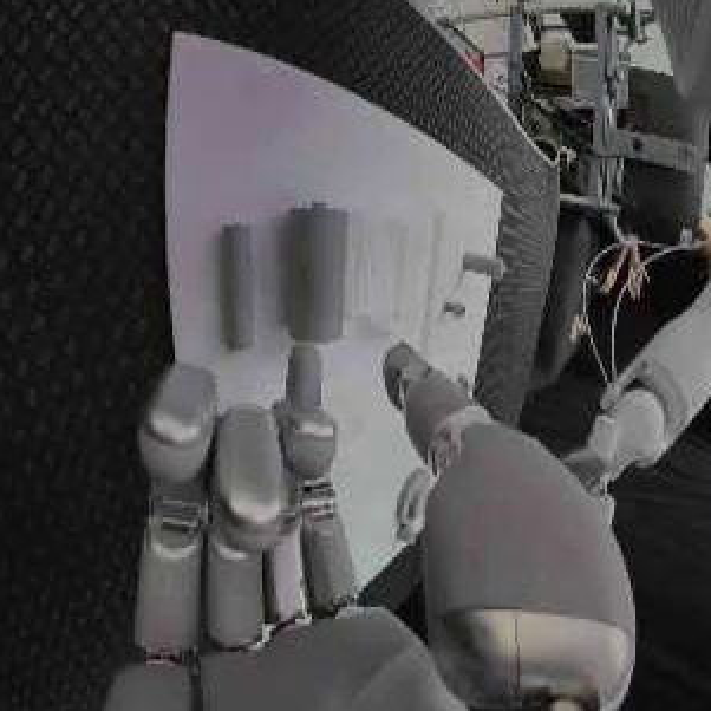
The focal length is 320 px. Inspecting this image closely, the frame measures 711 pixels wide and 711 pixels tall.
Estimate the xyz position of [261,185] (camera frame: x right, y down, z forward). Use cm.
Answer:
(-5.0, -7.5, 16.1)

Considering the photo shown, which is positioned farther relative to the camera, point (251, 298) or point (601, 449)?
point (601, 449)

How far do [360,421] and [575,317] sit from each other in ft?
5.247

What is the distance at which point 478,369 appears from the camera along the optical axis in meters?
0.446

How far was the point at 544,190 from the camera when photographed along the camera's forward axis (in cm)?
52.2

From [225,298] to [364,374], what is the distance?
0.125 metres

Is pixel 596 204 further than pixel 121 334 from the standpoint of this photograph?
Yes

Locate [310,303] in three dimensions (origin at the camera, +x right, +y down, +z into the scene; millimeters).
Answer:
(-24, -22, 168)

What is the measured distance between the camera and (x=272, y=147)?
0.530ft

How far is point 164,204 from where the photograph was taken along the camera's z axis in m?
0.131

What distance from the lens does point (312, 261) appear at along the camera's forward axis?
16.2cm

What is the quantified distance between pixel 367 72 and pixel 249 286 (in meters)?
0.150

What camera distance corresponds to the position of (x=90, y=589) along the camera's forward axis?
120 mm

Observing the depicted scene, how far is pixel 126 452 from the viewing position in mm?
134

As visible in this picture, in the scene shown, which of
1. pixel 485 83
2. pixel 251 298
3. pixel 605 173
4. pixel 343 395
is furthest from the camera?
pixel 605 173

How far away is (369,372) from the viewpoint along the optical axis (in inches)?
10.06

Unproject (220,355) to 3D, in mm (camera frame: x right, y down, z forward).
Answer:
(-73, -2, 164)

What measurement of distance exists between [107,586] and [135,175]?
176mm

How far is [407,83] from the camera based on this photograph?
224mm

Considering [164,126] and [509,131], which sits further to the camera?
[509,131]

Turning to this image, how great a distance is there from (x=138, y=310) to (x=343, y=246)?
0.349 feet

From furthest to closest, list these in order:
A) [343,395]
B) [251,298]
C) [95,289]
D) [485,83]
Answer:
[485,83], [343,395], [251,298], [95,289]

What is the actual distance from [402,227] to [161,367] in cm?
19.1
